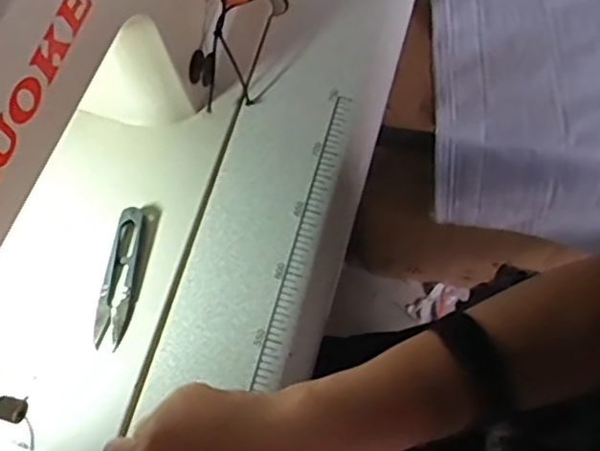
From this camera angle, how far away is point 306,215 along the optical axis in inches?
19.52

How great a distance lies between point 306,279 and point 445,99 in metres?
0.39

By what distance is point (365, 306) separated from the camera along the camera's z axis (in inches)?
48.40

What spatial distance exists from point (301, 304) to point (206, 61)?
19.7cm

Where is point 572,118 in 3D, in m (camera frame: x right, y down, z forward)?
(0.318, -0.125, 0.757)

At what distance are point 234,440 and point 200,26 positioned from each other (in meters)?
0.30

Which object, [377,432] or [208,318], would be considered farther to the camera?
[208,318]

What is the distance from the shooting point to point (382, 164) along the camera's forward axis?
868mm

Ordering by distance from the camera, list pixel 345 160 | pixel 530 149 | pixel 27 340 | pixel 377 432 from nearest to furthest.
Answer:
pixel 377 432 → pixel 27 340 → pixel 345 160 → pixel 530 149

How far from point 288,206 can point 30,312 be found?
0.20 metres

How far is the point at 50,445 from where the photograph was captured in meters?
0.44

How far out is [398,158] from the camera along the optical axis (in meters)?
0.84

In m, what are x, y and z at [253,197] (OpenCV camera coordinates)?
(-0.036, -0.021, 0.504)

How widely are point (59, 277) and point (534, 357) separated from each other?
0.33 metres

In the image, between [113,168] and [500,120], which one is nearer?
[113,168]

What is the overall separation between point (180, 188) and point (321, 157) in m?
0.11

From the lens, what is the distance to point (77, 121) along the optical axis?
0.53 meters

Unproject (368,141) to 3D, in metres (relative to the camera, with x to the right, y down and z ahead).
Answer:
(0.057, -0.069, 0.538)

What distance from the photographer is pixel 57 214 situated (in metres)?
0.51

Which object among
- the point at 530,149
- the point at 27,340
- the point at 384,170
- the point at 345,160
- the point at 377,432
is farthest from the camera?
the point at 384,170

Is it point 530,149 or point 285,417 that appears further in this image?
point 530,149

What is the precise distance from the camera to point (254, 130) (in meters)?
0.52

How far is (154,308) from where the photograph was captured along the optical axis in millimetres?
472
